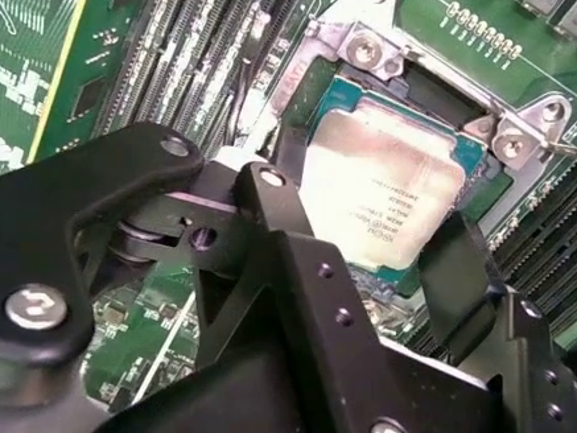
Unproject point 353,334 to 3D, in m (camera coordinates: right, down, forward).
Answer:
(0.010, 0.018, 0.077)

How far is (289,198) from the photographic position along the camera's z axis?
11.1cm

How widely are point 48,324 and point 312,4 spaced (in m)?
0.099

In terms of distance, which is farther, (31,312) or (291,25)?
(291,25)

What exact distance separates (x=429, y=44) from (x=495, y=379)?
0.272 ft

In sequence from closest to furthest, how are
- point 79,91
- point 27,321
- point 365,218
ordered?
point 27,321
point 79,91
point 365,218

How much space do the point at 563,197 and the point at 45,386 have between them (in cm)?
13.6

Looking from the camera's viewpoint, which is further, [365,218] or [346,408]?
[365,218]

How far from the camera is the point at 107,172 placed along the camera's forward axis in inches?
3.73

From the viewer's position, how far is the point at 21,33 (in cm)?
14.7

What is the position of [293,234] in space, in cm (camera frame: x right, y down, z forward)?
(0.1, 0.3, 9.4)

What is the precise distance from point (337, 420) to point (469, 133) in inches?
3.90

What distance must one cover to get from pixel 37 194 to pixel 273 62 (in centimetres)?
7.5

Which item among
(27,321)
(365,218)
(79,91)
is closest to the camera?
(27,321)

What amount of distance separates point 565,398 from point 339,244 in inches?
3.09

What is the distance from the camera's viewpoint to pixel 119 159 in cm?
10.0

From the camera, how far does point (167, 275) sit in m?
0.183

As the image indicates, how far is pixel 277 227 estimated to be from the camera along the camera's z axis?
0.098 metres

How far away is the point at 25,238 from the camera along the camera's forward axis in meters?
0.075

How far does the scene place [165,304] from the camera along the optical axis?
190 mm

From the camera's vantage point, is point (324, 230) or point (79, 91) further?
point (324, 230)

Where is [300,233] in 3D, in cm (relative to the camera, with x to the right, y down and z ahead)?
(0.2, 0.3, 10.1)

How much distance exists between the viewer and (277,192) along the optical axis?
0.362 ft
